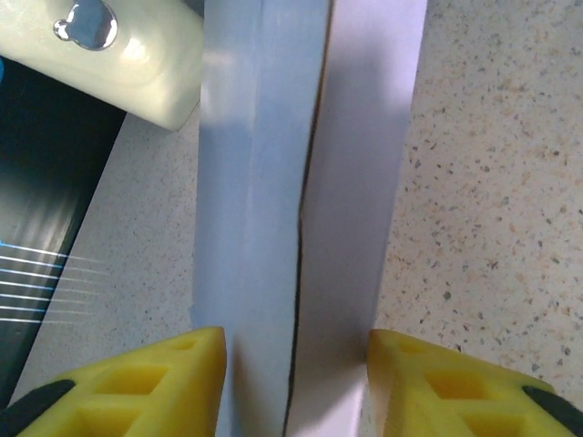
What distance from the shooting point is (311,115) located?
0.203 ft

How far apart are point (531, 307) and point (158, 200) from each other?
1.121ft

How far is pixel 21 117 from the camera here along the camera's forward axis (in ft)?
1.550

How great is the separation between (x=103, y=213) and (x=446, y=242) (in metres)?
0.449

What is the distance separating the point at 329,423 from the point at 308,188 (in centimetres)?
6.0

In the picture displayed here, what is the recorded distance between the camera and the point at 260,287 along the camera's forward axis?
77 millimetres

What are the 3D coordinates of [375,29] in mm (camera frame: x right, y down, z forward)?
(15, -34, 64)

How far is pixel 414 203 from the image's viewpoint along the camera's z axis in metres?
0.187

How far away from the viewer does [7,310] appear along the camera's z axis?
0.518 m

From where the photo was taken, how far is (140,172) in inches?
16.94

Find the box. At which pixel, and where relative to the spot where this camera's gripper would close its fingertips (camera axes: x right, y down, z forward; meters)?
(310, 182), offset (0.002, -0.041, -0.029)

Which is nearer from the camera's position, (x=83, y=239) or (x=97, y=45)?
(x=97, y=45)

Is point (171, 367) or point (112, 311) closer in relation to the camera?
point (171, 367)

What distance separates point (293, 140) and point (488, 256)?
0.130 m

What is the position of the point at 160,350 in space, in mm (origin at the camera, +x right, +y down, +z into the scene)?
(-28, 28, 75)

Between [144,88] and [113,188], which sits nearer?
[144,88]

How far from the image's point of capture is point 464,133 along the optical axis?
7.06 inches

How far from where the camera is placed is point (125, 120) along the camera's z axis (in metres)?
0.521
